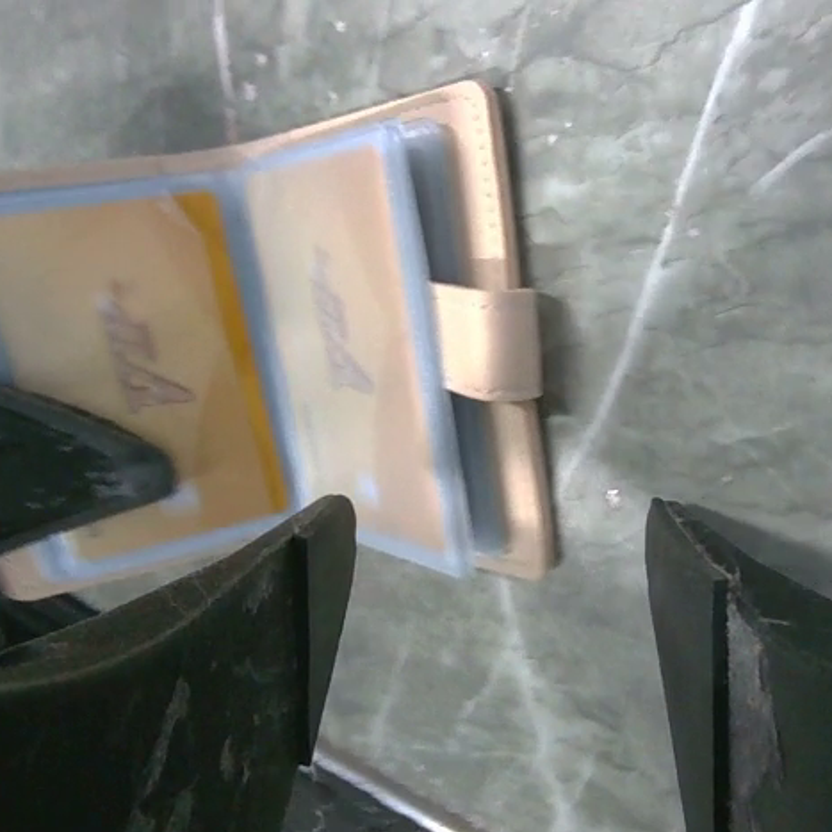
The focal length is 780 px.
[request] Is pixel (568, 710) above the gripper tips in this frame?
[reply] No.
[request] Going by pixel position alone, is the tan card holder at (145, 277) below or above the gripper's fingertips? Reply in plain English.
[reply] The tan card holder at (145, 277) appears above the gripper's fingertips in the image.
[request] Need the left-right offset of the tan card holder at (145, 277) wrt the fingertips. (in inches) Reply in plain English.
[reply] 3.4 inches left to line up with the tan card holder.
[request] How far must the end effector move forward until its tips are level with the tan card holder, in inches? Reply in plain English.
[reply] 2.5 inches along the approach axis.
